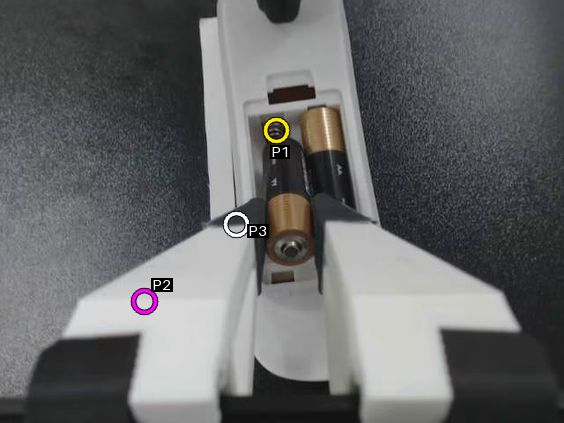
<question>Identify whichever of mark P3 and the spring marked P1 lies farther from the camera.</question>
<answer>the spring marked P1</answer>
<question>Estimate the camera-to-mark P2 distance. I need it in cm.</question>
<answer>~6.8 centimeters</answer>
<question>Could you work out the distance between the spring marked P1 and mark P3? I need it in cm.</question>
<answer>~8.7 centimeters</answer>
